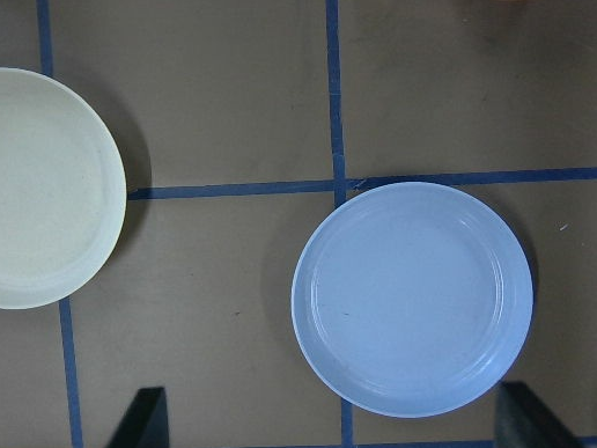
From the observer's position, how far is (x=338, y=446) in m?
0.497

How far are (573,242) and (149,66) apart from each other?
395 millimetres

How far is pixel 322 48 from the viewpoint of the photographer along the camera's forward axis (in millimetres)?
451

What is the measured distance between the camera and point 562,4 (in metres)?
0.445

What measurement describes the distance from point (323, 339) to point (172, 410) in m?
0.152

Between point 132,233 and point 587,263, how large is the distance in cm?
39.7

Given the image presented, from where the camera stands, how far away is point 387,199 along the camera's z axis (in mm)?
453

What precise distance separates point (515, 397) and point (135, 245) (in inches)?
15.35

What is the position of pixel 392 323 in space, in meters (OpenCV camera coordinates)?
(0.083, 0.087, 0.479)

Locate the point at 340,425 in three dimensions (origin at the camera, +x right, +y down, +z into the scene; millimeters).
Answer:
(38, 182, 494)

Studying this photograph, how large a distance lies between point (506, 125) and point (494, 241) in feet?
0.325

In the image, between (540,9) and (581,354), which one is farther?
(581,354)

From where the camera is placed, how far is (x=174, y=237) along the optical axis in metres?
0.472

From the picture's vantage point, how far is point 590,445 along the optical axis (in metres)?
0.495

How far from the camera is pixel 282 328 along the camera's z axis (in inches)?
19.02

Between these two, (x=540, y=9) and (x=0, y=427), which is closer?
(x=540, y=9)

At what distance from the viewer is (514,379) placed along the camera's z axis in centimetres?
48.8

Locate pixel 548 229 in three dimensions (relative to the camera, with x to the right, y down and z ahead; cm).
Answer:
(21.6, 0.5, 47.0)

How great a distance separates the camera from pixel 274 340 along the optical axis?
1.590ft

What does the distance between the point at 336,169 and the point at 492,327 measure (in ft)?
0.632

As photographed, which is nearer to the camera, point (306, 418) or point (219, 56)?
point (219, 56)
